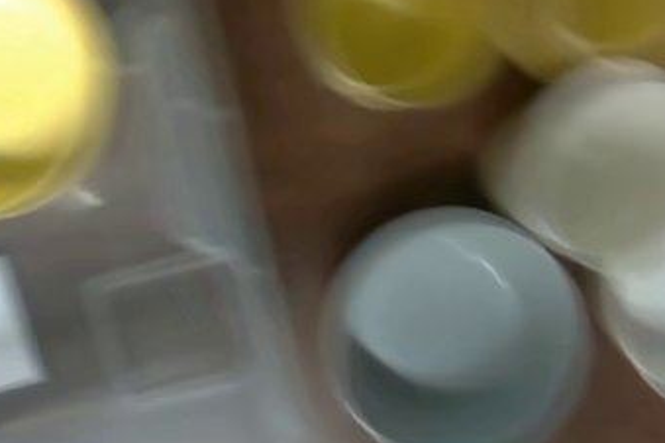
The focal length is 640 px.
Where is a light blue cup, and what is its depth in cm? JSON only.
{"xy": [456, 324], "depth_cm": 34.9}
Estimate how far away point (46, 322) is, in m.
0.344
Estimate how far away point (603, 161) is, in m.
0.258
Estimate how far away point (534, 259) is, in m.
0.340
